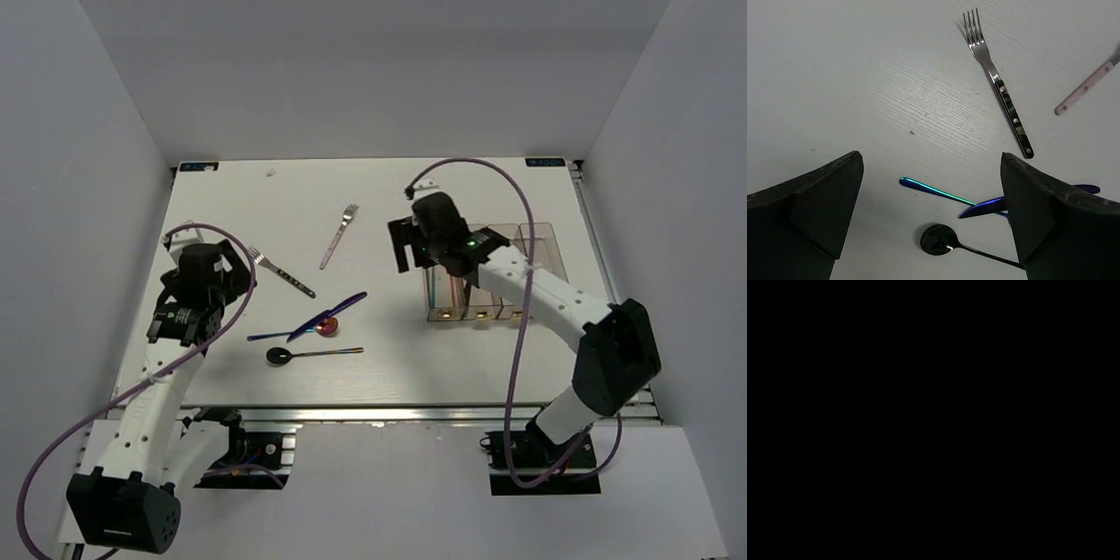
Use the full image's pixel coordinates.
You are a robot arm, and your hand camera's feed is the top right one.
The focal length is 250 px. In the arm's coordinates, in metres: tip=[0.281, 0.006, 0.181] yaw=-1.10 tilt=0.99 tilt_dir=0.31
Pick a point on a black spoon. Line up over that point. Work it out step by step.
Black spoon: at (936, 239)
Going straight down, the gripper lands at: (904, 154)
Error right in the image ≈ 0.038 m
Error up in the image ≈ -0.104 m
Image right, in the arm's axes = (cos(yaw), sin(yaw)) = (cos(-1.10), sin(-1.10)) = (0.454, -0.891)
Image up, in the arm's axes = (-sin(yaw), cos(yaw)) = (0.891, 0.454)
Move = error right × image right + error up × image up = 0.038 × (0.454, -0.891) + (-0.104) × (0.891, 0.454) = (-0.075, -0.081) m
Target = tip + move = (0.281, 0.006) + (-0.075, -0.081) = (0.206, -0.075) m
Length of the move = √((-0.075)² + (-0.081)²) = 0.110 m
Lined up before moving (within 0.02 m)? 0.110 ≥ 0.02, so no
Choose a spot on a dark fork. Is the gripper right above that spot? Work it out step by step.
Dark fork: at (998, 83)
Going straight down, the gripper lands at: (904, 154)
Error right in the image ≈ 0.123 m
Error up in the image ≈ 0.096 m
Image right, in the arm's axes = (cos(yaw), sin(yaw)) = (cos(-1.10), sin(-1.10)) = (0.454, -0.891)
Image up, in the arm's axes = (-sin(yaw), cos(yaw)) = (0.891, 0.454)
Move = error right × image right + error up × image up = 0.123 × (0.454, -0.891) + 0.096 × (0.891, 0.454) = (0.141, -0.066) m
Target = tip + move = (0.281, 0.006) + (0.141, -0.066) = (0.422, -0.060) m
Length of the move = √(0.141² + (-0.066)²) = 0.156 m
Lined up (within 0.02 m)? 0.156 ≥ 0.02, so no
